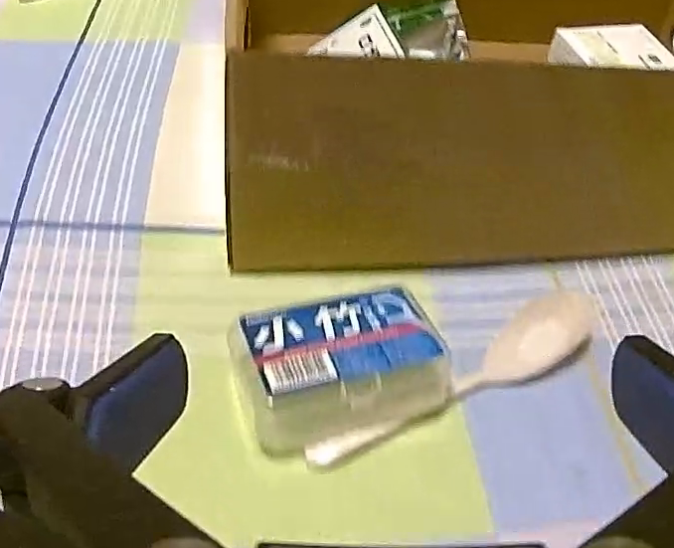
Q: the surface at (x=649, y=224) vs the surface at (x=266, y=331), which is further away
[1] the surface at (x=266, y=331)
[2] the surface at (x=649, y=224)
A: [2] the surface at (x=649, y=224)
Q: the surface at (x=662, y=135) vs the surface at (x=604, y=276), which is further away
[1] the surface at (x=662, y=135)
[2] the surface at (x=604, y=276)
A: [2] the surface at (x=604, y=276)
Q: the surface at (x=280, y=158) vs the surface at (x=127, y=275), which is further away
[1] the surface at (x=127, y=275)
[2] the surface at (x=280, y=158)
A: [1] the surface at (x=127, y=275)
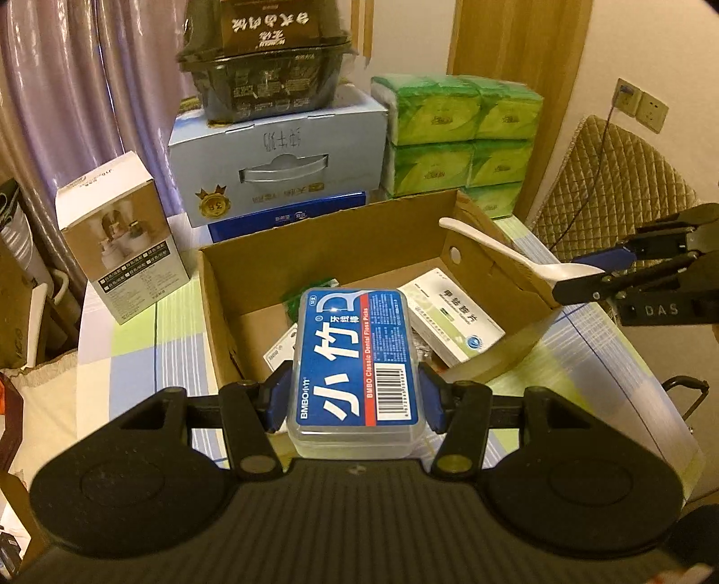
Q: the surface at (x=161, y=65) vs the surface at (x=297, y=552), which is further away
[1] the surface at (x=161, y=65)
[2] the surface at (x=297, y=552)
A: [1] the surface at (x=161, y=65)
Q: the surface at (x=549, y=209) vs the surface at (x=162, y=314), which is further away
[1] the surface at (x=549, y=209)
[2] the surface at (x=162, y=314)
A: [1] the surface at (x=549, y=209)
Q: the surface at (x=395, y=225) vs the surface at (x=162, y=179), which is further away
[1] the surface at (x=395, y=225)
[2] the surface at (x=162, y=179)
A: [2] the surface at (x=162, y=179)
